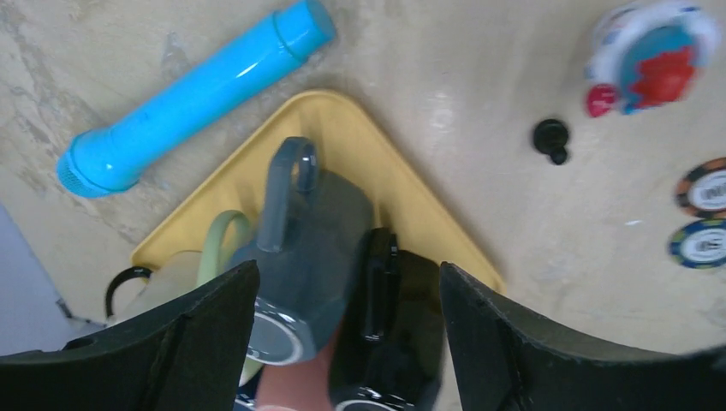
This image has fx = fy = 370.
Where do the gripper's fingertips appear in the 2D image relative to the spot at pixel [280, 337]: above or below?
Above
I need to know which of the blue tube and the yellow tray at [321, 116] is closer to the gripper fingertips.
The yellow tray
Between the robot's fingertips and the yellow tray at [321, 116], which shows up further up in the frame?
The yellow tray at [321, 116]
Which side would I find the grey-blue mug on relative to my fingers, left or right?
Left
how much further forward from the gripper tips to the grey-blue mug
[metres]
Approx. 0.042 metres
